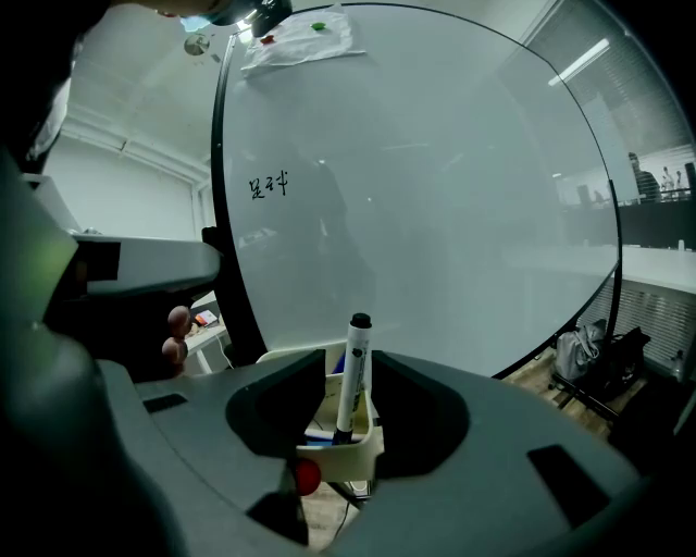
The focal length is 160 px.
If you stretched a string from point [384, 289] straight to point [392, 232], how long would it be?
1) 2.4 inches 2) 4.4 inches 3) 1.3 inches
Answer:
1
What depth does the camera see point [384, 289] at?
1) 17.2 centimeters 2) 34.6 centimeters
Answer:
1
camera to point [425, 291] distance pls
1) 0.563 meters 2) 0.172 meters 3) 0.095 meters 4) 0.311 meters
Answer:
2
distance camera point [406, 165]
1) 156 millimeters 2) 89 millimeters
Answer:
1
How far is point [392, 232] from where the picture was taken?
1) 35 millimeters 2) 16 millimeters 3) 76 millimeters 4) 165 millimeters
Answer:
4
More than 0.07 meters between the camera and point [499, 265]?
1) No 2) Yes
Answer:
2
